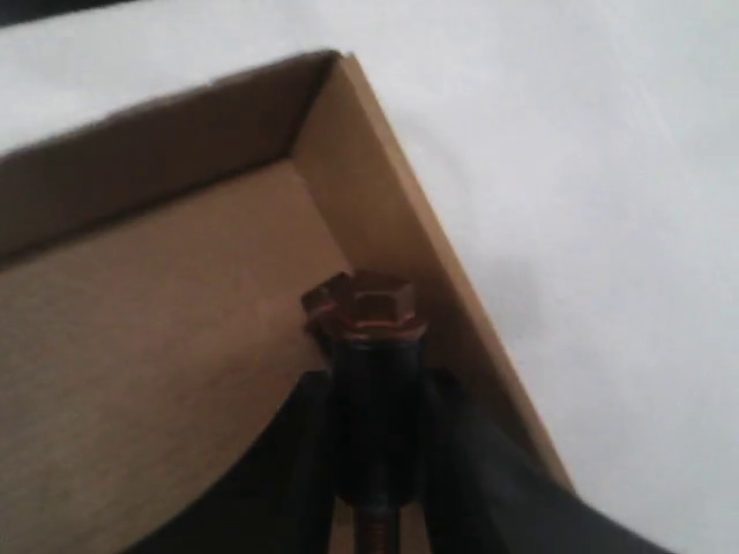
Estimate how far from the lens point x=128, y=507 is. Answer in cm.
14.4cm.
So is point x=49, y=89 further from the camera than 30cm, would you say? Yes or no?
No.
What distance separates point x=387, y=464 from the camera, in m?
0.103m.
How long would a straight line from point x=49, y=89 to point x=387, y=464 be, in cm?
13.6cm.
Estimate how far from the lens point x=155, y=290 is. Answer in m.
0.157m.
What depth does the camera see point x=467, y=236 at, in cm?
18.6cm.
